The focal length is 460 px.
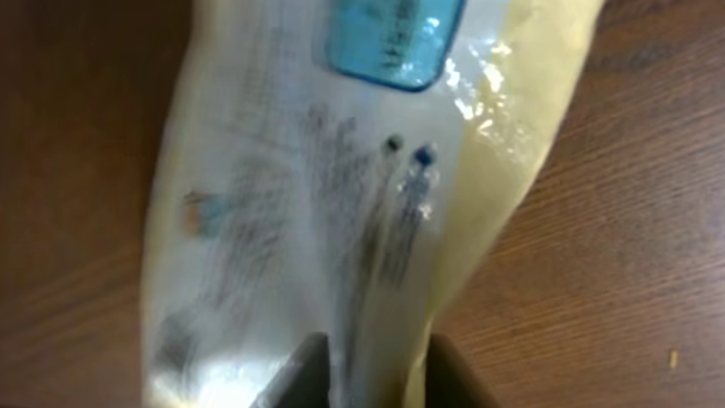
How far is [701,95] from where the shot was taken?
0.134 metres

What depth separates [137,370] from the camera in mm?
260

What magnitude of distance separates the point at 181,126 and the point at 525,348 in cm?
16.7

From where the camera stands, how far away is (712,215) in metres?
0.144

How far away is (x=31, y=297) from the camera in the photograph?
26.7 centimetres

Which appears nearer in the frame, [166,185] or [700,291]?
[700,291]

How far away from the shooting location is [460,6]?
0.461 feet

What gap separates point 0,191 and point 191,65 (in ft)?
0.475

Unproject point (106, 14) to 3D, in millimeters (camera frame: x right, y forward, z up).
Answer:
(-105, 187, 78)

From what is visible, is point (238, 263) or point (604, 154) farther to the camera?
point (238, 263)

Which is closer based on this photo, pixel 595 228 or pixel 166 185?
pixel 595 228

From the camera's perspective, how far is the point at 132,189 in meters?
0.215

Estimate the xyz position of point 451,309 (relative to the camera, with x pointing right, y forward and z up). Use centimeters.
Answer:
(3.6, 18.6, -4.3)

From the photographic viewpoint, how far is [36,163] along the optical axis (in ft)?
0.751

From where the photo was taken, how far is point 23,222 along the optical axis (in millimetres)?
247

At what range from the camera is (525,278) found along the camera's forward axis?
172 mm

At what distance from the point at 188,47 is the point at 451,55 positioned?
104mm

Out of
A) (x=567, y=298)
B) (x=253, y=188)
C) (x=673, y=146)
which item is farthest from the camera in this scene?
(x=253, y=188)

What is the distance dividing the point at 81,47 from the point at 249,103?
84 mm

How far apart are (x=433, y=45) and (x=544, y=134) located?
48 millimetres

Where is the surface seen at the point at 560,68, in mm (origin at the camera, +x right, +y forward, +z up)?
(64, 144, 44)

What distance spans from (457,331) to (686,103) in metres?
0.115

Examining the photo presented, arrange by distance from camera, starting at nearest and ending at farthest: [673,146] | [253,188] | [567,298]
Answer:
[673,146] < [567,298] < [253,188]
